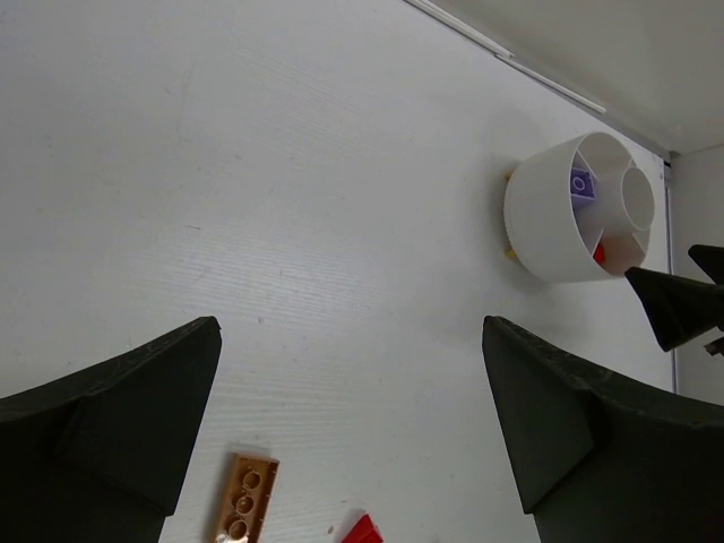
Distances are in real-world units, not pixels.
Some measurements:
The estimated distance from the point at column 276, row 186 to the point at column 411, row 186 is 13.6 cm.
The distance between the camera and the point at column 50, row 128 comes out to 27.2 cm.
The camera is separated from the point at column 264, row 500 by 31.1 cm.
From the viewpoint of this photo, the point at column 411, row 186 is 42.3 cm away.
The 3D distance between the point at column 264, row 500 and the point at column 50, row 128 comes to 28.2 cm.
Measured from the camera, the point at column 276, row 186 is 34.9 cm away.
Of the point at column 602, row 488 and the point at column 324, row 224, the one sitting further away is the point at column 324, row 224.
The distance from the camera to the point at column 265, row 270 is 33.8 cm.
